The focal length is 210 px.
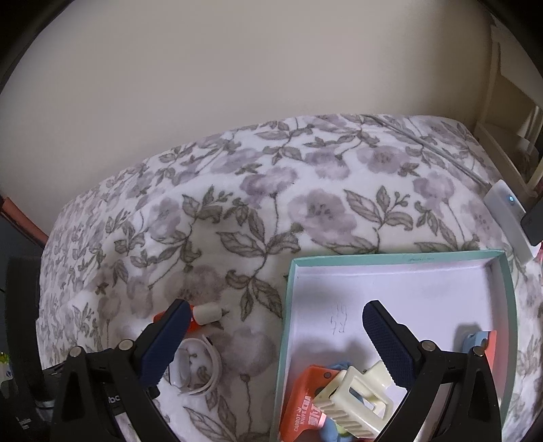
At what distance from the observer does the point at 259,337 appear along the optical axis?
0.555 ft

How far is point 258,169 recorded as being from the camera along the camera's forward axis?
26.7 centimetres

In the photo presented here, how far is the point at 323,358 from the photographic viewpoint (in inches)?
5.77

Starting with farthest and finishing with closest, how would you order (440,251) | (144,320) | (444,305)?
(144,320), (440,251), (444,305)

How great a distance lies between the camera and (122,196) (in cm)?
34.0

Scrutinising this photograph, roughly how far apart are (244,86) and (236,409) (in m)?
0.434

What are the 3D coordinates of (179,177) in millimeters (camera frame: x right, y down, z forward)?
(-157, -101, 306)

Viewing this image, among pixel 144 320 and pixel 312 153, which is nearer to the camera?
pixel 144 320

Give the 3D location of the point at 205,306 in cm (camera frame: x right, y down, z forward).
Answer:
(-6.4, 6.2, 17.7)

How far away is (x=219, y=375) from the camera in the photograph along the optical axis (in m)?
0.152

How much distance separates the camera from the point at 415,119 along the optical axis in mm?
268

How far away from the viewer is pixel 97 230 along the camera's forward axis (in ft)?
1.029

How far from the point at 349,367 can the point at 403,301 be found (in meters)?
0.080

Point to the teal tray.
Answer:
[505, 269]

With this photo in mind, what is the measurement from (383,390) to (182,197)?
31.5cm

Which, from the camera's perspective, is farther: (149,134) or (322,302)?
(149,134)

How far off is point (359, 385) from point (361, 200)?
0.589 ft

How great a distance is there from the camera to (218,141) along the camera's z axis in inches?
12.96
